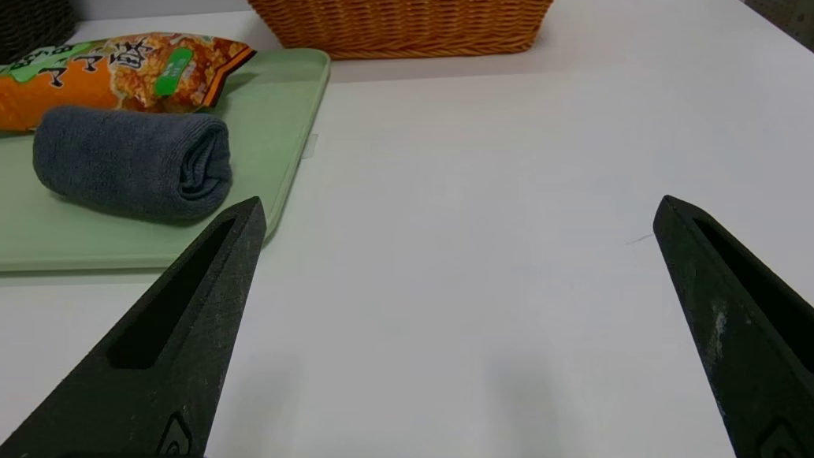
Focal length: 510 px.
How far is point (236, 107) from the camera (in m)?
0.397
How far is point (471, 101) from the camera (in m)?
0.385
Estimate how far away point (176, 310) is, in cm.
8.7
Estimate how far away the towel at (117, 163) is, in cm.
29.8
